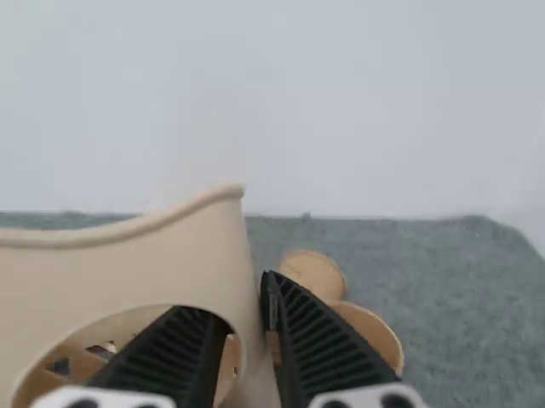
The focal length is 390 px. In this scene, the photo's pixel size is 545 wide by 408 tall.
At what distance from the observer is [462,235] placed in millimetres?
550

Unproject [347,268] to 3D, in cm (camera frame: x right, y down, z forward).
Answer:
(9.6, 8.3, 47.1)

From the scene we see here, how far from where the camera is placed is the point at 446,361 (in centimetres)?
36.9

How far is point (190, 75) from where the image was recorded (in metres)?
0.46

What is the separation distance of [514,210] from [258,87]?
0.44 m

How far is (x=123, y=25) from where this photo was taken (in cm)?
42.7

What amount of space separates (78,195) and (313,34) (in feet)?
1.23

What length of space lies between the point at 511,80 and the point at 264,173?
0.34m

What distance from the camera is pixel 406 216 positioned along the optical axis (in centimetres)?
60.1

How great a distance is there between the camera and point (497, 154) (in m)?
0.56

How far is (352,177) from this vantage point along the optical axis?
1.849 ft

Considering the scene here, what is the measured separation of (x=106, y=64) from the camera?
1.465ft

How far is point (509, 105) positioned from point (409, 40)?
18.0 centimetres

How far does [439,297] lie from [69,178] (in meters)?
0.49

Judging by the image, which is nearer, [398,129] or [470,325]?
[470,325]

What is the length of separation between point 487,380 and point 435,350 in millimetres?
49

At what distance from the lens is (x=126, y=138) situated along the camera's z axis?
1.632 feet

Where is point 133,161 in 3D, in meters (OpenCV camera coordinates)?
(-0.180, -0.052, 0.516)

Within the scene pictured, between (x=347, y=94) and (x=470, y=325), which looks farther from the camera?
(x=347, y=94)

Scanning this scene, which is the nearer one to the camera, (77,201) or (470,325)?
(470,325)

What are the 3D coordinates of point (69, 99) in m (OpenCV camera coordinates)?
(-0.238, -0.120, 0.464)
